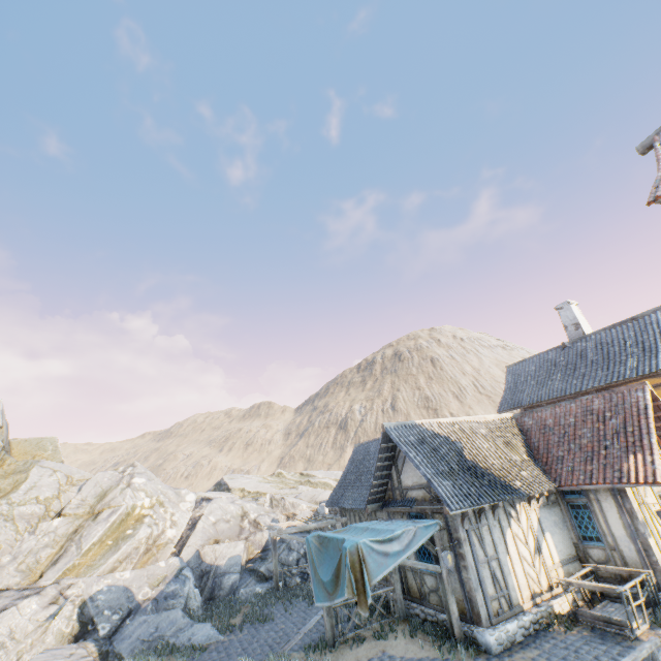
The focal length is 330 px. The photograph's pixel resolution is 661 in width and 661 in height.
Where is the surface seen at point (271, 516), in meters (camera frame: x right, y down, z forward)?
(-4.13, 12.96, 22.98)

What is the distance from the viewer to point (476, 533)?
10.4 m

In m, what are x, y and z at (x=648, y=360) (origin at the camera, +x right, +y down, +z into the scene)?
(14.05, 1.35, 14.62)

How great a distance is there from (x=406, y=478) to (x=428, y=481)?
7.46ft

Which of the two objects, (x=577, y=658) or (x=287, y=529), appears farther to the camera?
(x=287, y=529)

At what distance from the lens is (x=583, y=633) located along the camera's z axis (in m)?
9.05

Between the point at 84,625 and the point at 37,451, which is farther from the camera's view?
the point at 37,451

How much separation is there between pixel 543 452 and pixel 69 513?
24247 mm

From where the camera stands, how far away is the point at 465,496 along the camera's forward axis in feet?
34.4

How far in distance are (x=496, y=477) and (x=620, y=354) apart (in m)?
9.95

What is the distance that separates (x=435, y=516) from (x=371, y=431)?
225 ft

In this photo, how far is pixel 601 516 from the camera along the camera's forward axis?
441 inches

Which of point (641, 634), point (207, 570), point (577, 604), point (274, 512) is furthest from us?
point (274, 512)

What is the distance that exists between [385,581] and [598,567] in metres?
7.68

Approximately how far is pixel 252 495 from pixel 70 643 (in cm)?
1854

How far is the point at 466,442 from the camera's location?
44.2 feet

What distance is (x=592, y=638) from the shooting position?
28.7 ft

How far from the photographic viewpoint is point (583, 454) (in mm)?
12133

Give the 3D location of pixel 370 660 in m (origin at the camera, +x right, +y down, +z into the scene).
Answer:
(1.12, 9.31, 9.32)

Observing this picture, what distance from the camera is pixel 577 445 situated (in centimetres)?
1255

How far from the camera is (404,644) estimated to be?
986cm

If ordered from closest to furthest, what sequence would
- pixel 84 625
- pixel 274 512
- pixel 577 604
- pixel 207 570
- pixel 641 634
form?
pixel 641 634 < pixel 577 604 < pixel 84 625 < pixel 207 570 < pixel 274 512
